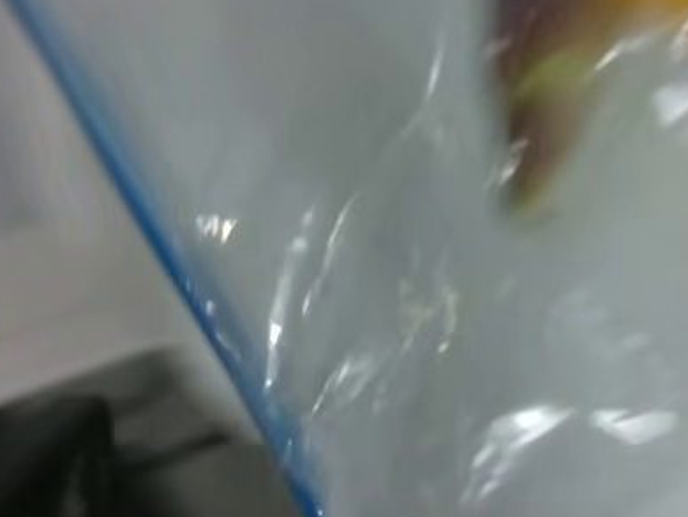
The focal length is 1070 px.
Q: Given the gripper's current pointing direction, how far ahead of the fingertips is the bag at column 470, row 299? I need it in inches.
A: Roughly 8.5 inches ahead of the tips.
